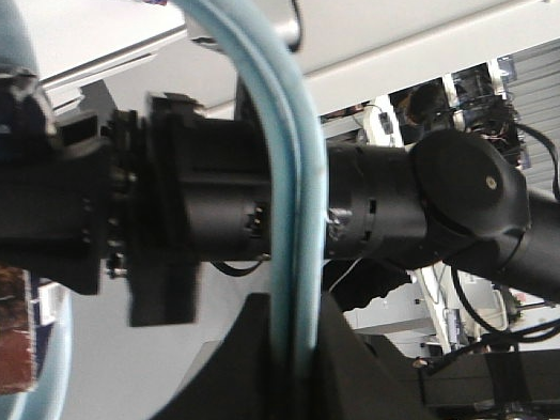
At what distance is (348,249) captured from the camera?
26.2cm

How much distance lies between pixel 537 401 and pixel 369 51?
3.304 ft

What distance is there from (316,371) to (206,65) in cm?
137.3

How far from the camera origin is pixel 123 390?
147.2 centimetres

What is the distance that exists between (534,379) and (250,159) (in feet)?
1.09

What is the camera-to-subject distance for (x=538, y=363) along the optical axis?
425 millimetres

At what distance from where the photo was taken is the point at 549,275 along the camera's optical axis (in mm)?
295

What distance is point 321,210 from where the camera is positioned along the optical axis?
99 mm

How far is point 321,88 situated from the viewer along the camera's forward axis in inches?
52.27

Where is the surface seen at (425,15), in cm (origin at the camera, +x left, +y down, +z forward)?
(-33.5, -44.7, 119.6)

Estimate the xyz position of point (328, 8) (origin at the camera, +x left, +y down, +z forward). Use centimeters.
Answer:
(-11.5, -47.9, 123.6)

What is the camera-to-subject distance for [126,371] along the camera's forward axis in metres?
1.49

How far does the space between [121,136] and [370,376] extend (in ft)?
0.53

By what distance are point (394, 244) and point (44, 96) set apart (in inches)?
6.82

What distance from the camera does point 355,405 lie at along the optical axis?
0.236 feet

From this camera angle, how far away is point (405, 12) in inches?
47.33

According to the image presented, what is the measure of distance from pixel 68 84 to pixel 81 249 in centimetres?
34.6

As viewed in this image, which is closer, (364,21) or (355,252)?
(355,252)

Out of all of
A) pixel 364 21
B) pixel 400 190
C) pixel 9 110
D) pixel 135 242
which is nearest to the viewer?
pixel 9 110

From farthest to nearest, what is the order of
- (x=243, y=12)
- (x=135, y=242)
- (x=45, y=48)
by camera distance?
1. (x=45, y=48)
2. (x=135, y=242)
3. (x=243, y=12)

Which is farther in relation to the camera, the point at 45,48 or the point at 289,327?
the point at 45,48

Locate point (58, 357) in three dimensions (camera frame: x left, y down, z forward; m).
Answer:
(0.101, 0.067, 0.248)
